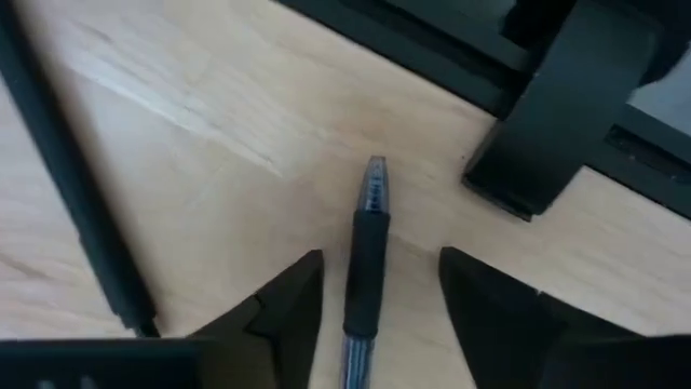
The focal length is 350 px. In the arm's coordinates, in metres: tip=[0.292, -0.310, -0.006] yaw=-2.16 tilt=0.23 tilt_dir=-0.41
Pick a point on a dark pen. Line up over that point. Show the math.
Dark pen: pixel (363, 265)
Spot straight below the gripper: (380, 259)
Gap right in the picture ≈ -0.005 m
Gap up in the picture ≈ 0.002 m
Picture right, in the arm's axes = (cos(yaw), sin(yaw)) = (cos(-2.16), sin(-2.16)) = (-0.556, -0.831)
Picture up, in the arm's axes = (-sin(yaw), cos(yaw)) = (0.831, -0.556)
Move = gap right × picture right + gap up × picture up = -0.005 × (-0.556, -0.831) + 0.002 × (0.831, -0.556) = (0.004, 0.003) m
New position = tip + move = (0.292, -0.310) + (0.004, 0.003) = (0.296, -0.307) m
Distance to move = √(0.004² + 0.003²) = 0.005 m
Already lined up (within 0.02 m)? 0.005 < 0.02, so yes
